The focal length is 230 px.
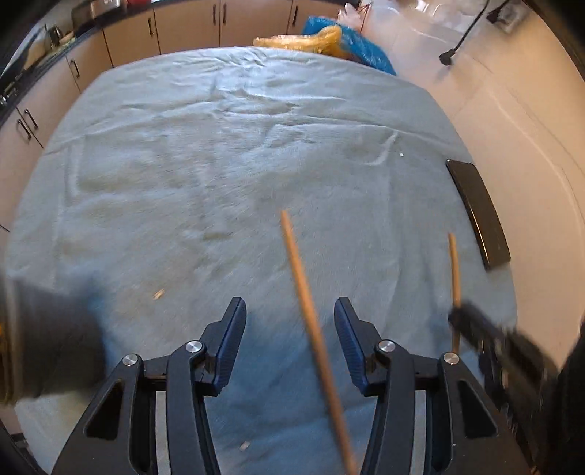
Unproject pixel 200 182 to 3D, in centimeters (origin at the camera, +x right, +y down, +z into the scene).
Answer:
(-7.7, -5.3, 17.5)

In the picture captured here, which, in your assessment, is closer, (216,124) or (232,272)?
(232,272)

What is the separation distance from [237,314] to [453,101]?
647 mm

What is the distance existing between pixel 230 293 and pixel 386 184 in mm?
180

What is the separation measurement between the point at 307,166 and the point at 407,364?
180mm

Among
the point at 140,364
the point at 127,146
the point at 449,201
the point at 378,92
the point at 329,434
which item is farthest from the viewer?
the point at 378,92

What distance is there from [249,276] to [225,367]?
3.37 inches

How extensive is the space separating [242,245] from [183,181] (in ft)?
0.26

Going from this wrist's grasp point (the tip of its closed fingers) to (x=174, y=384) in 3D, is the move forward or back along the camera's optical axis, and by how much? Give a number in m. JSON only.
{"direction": "back", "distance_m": 0.076}

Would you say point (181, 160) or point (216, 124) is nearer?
point (181, 160)

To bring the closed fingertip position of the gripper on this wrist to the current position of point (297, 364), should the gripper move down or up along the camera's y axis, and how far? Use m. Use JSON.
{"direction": "down", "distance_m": 0.049}

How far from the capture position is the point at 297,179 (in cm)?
19.2

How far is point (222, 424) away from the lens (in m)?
0.12

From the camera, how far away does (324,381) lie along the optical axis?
0.14 m

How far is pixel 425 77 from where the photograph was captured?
1.424 ft

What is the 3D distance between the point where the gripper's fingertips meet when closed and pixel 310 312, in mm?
30

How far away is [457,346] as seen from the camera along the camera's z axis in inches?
6.26

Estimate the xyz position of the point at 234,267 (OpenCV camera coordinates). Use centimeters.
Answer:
(-4.0, 1.6, 15.7)

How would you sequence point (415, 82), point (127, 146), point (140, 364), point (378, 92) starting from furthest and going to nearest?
point (415, 82), point (378, 92), point (127, 146), point (140, 364)

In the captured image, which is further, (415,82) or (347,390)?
(415,82)

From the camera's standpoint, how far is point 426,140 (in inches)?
10.26

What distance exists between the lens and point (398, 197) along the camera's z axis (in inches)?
8.18

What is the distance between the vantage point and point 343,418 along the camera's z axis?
0.13 m

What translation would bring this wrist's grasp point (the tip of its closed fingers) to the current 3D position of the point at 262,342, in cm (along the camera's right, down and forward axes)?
(-1.9, 3.2, 1.2)

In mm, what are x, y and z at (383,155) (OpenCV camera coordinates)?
(105, -101, 225)

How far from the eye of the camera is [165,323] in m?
0.13

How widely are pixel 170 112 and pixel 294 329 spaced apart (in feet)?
0.85
